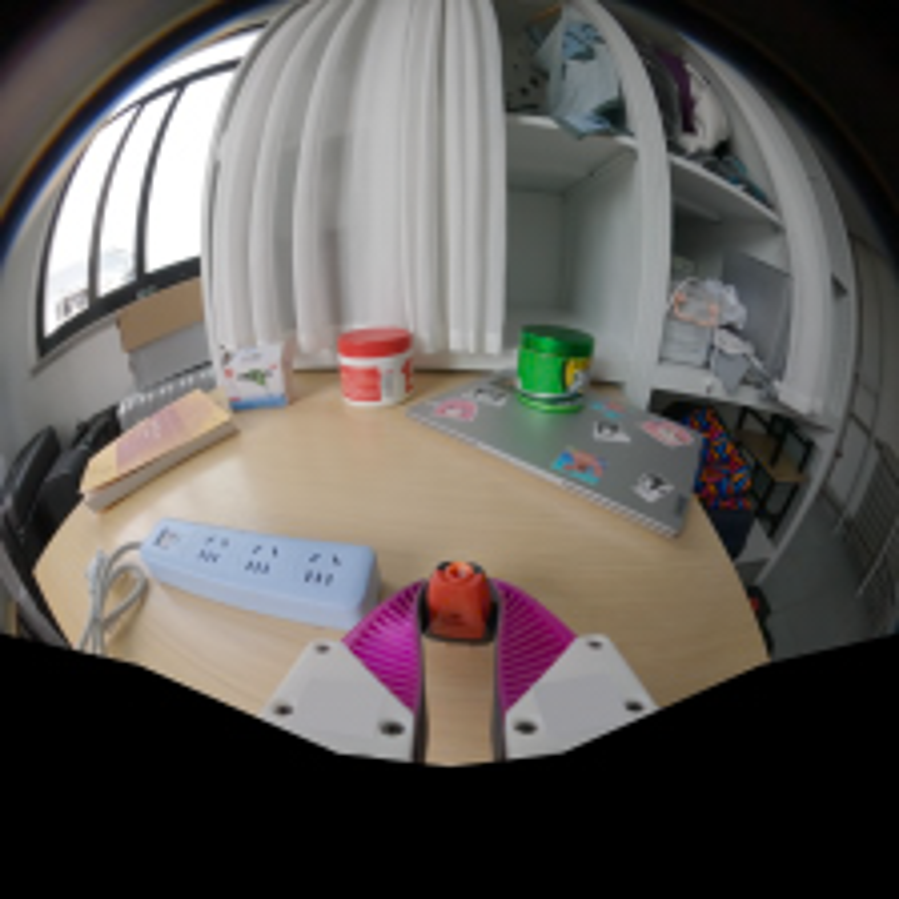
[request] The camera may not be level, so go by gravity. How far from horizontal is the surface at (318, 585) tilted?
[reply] 3°
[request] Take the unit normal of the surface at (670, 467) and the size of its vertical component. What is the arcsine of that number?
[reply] 89°
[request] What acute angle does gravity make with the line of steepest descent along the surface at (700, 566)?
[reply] 90°
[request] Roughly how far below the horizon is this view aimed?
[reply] 31°
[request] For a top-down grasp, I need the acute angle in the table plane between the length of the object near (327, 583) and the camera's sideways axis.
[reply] 1°
